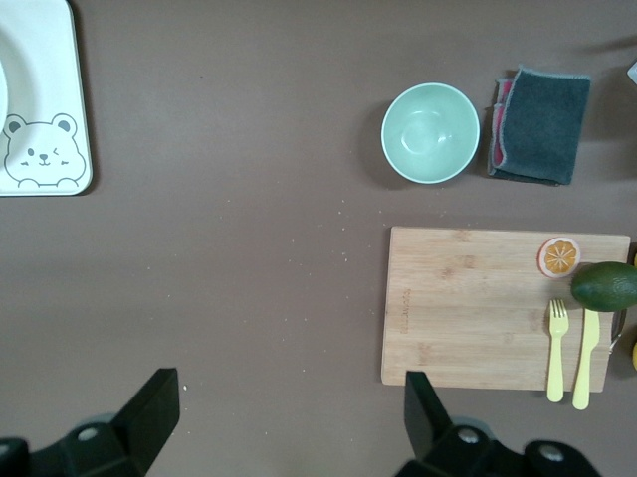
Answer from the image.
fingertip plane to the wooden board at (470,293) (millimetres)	376
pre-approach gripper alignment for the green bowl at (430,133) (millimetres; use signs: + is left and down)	(-160, -160)
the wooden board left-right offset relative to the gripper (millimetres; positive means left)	-227
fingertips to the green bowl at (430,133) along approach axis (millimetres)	367
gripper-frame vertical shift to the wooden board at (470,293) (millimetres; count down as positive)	61
